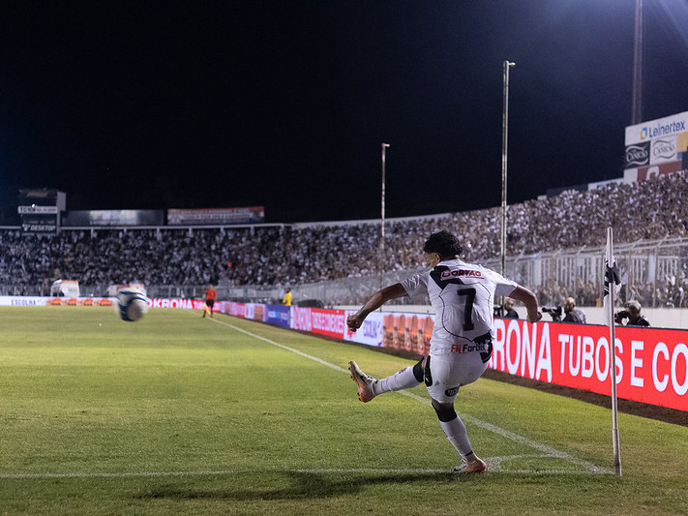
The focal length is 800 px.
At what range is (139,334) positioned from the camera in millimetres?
28318

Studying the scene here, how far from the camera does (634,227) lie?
31.7 metres

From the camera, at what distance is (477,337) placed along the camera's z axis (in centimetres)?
619

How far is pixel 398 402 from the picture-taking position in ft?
38.6

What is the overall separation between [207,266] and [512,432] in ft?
234

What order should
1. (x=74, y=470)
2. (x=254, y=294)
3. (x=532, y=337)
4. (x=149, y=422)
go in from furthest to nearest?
(x=254, y=294) > (x=532, y=337) > (x=149, y=422) > (x=74, y=470)

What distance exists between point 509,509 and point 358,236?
64.5 metres

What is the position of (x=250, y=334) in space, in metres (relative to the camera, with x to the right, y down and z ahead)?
(-3.63, 2.96, 30.83)

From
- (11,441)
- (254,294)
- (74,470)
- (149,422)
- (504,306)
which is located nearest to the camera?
(74,470)

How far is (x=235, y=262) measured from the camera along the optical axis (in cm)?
7715

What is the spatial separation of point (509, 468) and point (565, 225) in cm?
3239

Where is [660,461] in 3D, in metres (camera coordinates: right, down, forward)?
(3.05, 1.96, 7.63)

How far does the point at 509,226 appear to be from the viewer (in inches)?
1751

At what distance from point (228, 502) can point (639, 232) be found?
27.6 meters

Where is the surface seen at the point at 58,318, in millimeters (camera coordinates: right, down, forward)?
(-14717, 3094, 41232)

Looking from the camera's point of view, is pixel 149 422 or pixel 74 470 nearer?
pixel 74 470

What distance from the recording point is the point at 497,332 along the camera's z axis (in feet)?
58.7

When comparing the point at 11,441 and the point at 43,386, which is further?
the point at 43,386

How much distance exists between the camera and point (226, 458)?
24.0 ft

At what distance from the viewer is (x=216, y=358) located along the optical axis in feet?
62.7

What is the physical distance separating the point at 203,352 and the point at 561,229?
2238 centimetres

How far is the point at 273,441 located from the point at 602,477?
3289mm

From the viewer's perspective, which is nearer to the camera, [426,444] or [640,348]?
[426,444]
